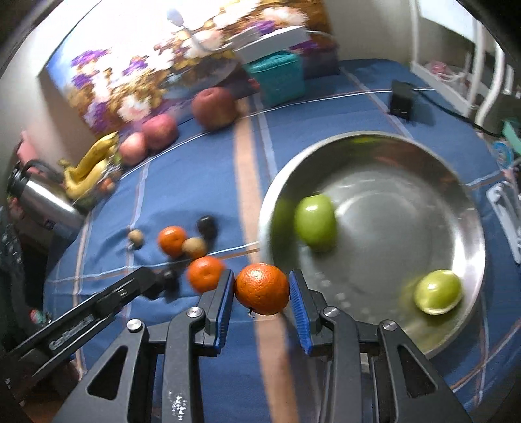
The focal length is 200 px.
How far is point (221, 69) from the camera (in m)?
0.293
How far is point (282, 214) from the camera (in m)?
0.188
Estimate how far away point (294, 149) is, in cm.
24.0
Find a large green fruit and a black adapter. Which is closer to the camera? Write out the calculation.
Large green fruit: at (315, 223), depth ≈ 16.1 cm
Black adapter: at (401, 100), depth ≈ 19.1 cm
Depths: 16.1 < 19.1
Closer: large green fruit
